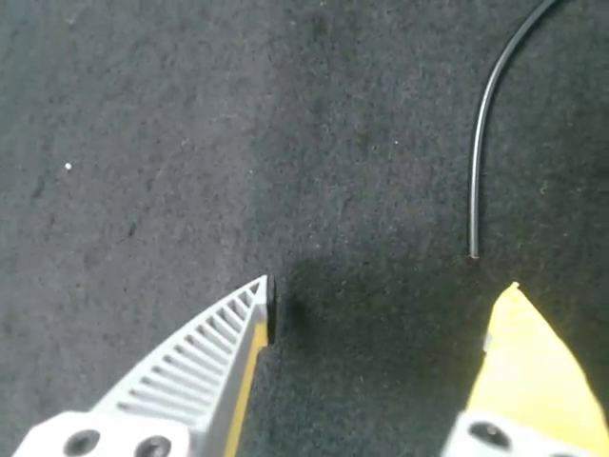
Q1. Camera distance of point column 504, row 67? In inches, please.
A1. 5.2 in

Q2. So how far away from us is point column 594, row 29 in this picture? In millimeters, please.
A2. 129 mm

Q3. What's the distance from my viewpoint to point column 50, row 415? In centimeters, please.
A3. 15.7 cm

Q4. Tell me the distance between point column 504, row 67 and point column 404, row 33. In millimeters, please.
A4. 32 mm

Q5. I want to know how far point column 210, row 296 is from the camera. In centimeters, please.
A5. 14.6 cm

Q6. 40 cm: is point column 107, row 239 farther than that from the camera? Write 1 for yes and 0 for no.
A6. 0

